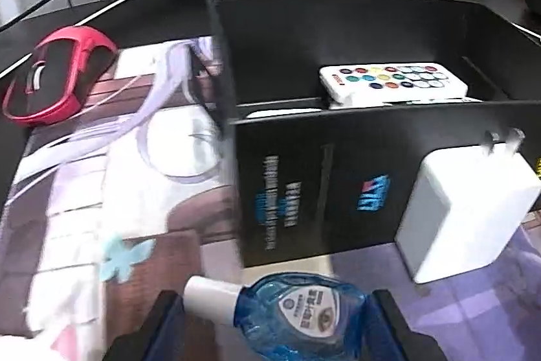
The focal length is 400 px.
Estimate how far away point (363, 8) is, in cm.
20.4
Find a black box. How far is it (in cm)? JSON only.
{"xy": [326, 181], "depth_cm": 13.1}
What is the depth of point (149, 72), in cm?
27.7
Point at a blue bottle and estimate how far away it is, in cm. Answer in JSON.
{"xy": [301, 321], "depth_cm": 11.0}
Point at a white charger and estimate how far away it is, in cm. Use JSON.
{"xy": [473, 196], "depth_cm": 11.9}
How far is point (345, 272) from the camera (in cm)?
16.1
